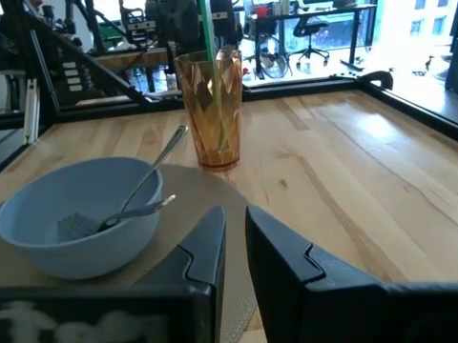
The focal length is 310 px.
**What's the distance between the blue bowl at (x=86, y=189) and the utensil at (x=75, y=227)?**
roughly 44mm

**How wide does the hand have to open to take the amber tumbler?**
roughly 71mm

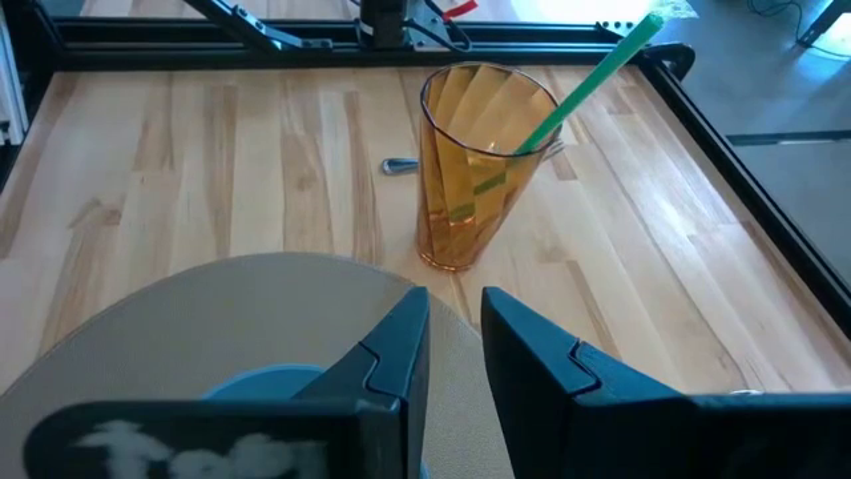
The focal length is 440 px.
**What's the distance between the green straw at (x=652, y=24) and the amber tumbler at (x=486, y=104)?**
roughly 125mm

